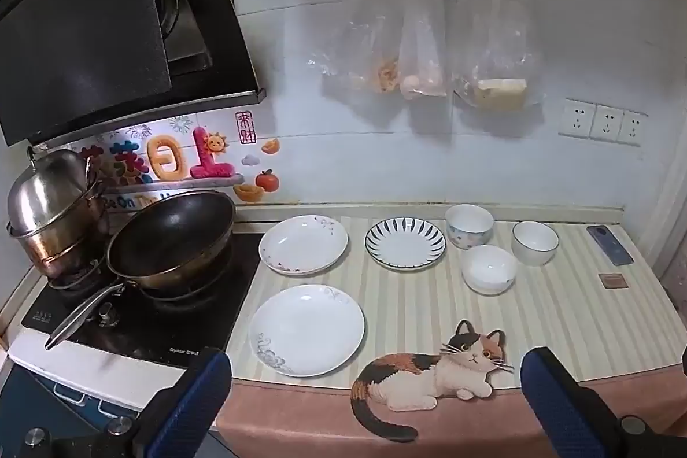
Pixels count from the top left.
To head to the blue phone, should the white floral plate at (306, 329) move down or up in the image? Up.
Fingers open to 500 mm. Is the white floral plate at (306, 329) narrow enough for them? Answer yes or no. Yes.
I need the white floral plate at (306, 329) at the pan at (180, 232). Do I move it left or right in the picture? Left.
